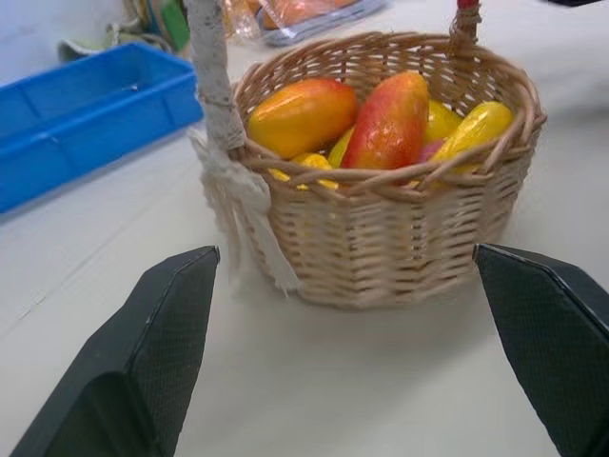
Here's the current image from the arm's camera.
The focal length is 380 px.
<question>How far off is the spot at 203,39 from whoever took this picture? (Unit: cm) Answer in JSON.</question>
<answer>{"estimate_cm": 15.6}</answer>
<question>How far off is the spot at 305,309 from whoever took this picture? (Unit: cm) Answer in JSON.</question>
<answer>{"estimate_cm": 24.8}</answer>
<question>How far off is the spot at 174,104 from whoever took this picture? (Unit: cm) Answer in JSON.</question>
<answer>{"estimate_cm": 45.7}</answer>
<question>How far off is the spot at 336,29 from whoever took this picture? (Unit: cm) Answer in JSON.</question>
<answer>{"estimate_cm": 66.6}</answer>
